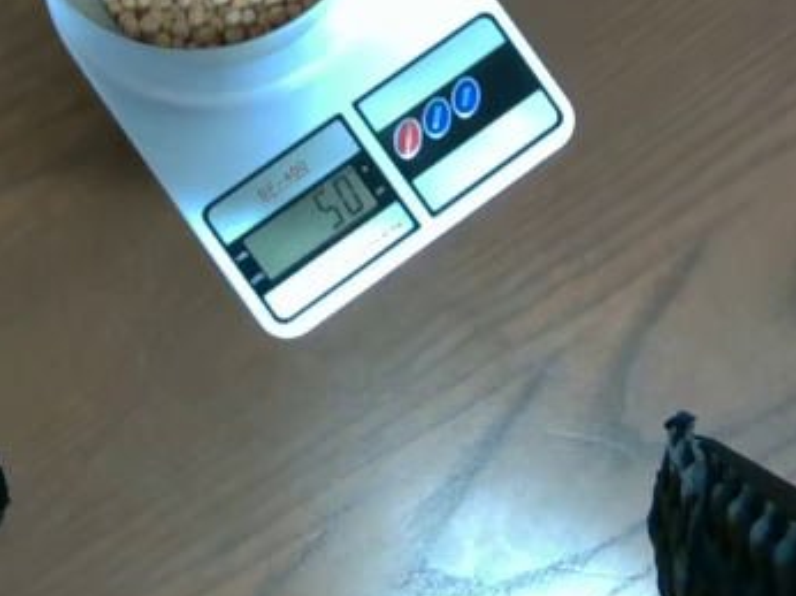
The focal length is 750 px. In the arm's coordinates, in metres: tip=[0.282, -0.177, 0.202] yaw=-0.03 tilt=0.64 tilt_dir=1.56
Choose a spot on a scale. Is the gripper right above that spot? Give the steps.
Scale: pixel (362, 176)
Where the gripper would land: (337, 389)
Gap right in the image: about 0.010 m
Gap up in the image: about 0.083 m
Image right, in the arm's axes = (cos(yaw), sin(yaw)) = (cos(-0.03), sin(-0.03)) = (1.000, -0.030)
Image up, in the arm's axes = (-sin(yaw), cos(yaw)) = (0.030, 1.000)
Move = gap right * image right + gap up * image up = 0.010 * (1.000, -0.030) + 0.083 * (0.030, 1.000) = (0.012, 0.083) m
Goal = tip + move = (0.282, -0.177) + (0.012, 0.083) = (0.294, -0.094) m
Length of the move = sqrt(0.012^2 + 0.083^2) = 0.084 m
Lined up (within 0.02 m)? 0.084 >= 0.02, so no
